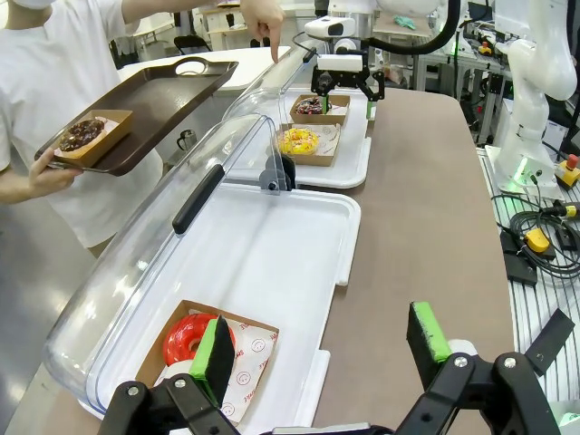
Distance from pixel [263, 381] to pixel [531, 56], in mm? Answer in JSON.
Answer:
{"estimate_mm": 883}
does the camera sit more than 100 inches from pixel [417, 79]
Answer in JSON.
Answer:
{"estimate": false}
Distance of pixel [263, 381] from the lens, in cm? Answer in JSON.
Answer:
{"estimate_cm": 36.0}
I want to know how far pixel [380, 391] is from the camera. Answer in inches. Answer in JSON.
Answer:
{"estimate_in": 13.4}
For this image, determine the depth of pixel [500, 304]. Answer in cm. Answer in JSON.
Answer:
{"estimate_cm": 39.6}
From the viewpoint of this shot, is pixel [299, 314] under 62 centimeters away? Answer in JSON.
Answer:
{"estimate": true}
